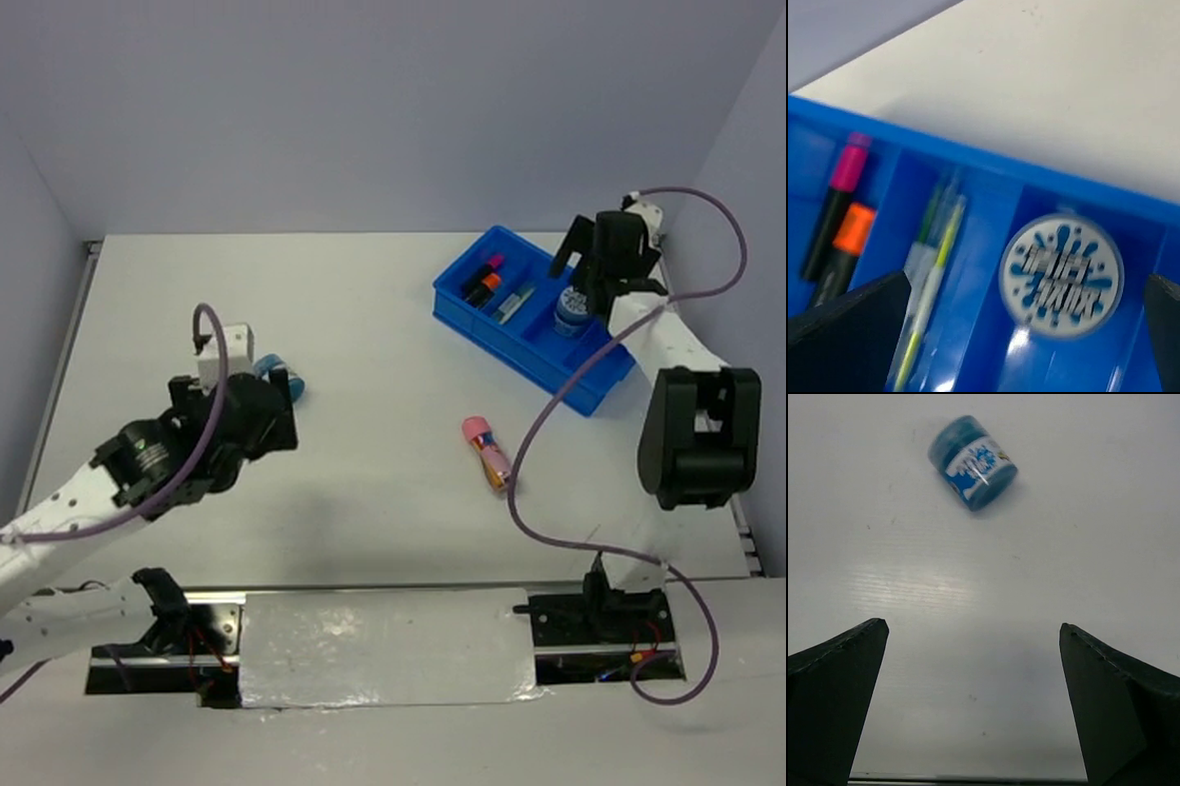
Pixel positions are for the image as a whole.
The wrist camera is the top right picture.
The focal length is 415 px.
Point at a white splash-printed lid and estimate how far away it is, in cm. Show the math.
Pixel: (1060, 274)
Edge pixels: (1001, 264), (1122, 288)
Size in pixels = √((1122 − 1001)² + (288 − 264)²) = 123 px
True size ≈ 6.2 cm
Distance from the camera = focal length × true size ÷ size in pixels = 415 × 6.2 ÷ 123 = 20.9 cm
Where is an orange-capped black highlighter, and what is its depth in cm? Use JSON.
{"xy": [850, 227], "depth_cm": 29.7}
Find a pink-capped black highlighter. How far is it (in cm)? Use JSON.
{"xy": [850, 171], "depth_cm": 29.9}
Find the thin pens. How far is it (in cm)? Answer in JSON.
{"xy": [929, 282], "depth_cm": 28.6}
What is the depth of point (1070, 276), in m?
0.21
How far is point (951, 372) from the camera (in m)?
0.29
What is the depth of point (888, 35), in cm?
34.0
